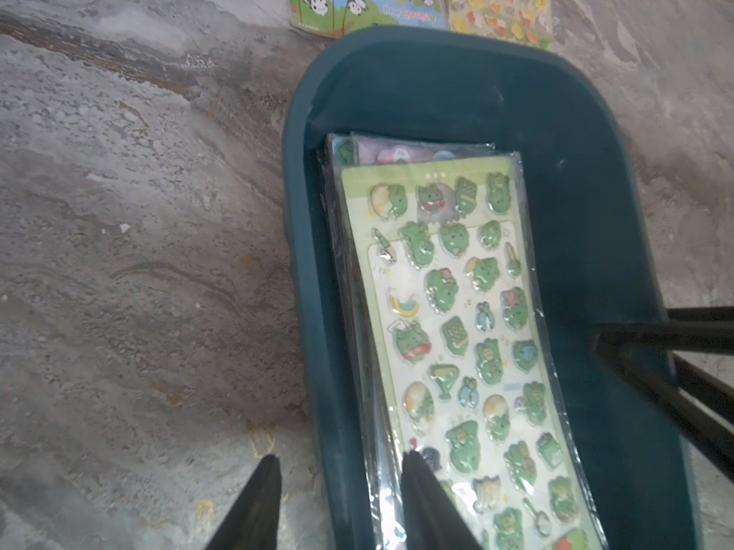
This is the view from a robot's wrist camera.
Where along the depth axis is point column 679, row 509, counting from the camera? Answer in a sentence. That's 146 mm.
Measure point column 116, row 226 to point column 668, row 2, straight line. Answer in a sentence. I'd say 485 mm.
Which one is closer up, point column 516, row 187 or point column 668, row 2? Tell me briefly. Going with point column 516, row 187.
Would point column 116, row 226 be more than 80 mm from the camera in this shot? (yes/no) Yes.
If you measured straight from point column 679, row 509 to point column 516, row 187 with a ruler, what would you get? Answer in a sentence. The distance is about 147 mm.
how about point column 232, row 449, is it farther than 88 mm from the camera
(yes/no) Yes.
